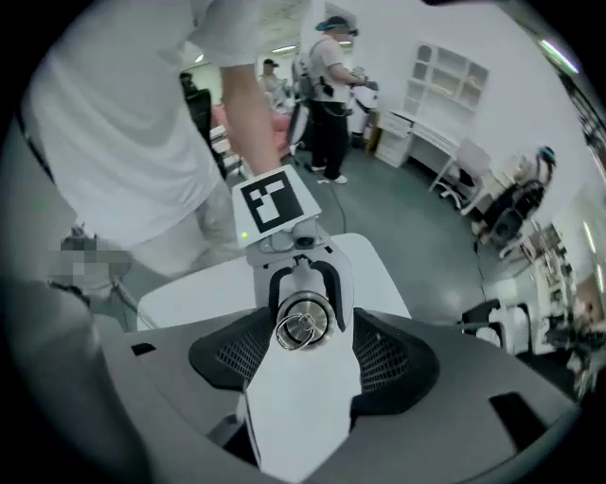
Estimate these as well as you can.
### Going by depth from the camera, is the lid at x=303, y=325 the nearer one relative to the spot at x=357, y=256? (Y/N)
Y.

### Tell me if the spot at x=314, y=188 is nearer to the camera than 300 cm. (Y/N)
Y.

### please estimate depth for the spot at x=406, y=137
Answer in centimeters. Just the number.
151.2

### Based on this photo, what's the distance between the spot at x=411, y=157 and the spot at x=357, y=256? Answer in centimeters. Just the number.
285.3

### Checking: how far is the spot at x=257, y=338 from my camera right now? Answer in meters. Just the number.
0.075

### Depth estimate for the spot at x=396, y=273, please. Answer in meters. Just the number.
1.120

